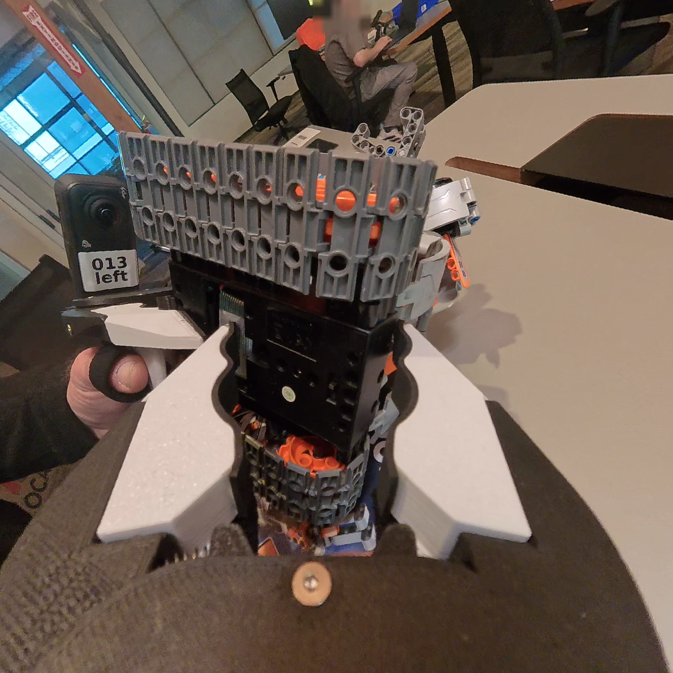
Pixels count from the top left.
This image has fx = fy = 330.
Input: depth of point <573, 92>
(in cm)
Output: 44.9
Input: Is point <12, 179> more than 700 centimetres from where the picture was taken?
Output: No.
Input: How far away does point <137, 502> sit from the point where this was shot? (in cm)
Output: 6.0
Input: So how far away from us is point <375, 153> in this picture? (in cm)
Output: 21.6
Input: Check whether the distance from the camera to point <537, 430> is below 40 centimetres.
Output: Yes.
